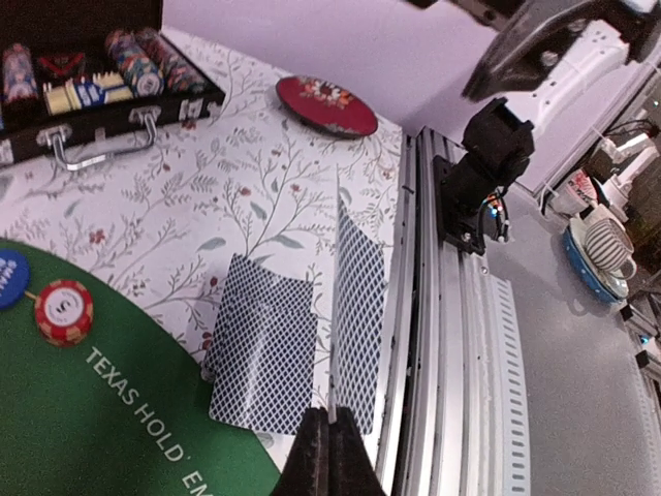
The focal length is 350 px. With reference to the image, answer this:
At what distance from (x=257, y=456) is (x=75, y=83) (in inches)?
15.48

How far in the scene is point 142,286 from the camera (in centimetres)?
22.3

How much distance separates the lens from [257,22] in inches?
21.60

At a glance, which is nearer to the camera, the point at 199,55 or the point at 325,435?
the point at 325,435

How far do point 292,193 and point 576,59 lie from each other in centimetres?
38.2

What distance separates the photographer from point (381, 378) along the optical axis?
0.888 ft

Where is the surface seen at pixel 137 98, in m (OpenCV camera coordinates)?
(-0.187, -0.143, 0.294)

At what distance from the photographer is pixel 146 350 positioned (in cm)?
19.5

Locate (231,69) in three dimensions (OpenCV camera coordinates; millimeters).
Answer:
(-146, -265, 481)

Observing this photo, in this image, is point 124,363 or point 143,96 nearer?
point 124,363

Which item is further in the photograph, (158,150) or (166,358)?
(158,150)

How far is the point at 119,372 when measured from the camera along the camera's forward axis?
0.179 m

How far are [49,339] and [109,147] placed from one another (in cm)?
20.1

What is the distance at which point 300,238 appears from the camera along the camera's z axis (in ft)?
1.033

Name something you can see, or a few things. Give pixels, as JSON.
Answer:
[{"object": "blue-patterned playing card", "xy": [359, 310]}]

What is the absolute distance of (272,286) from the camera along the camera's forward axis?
0.244 meters

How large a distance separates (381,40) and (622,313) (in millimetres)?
694

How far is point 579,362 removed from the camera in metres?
0.367
